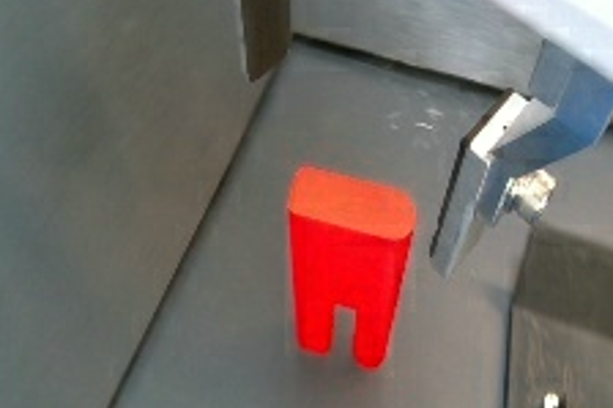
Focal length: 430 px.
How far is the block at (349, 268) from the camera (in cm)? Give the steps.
True size ≈ 5.2 cm
Edge pixels: (291, 256), (403, 281)
Size in pixels = sqrt((403 - 291)^2 + (281 - 256)^2) = 115 px
Depth = focal length * true size / size in pixels = 430 * 5.2 / 115 = 19.4 cm
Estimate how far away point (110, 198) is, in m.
0.249
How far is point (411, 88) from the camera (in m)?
0.363
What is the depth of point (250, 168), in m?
0.323
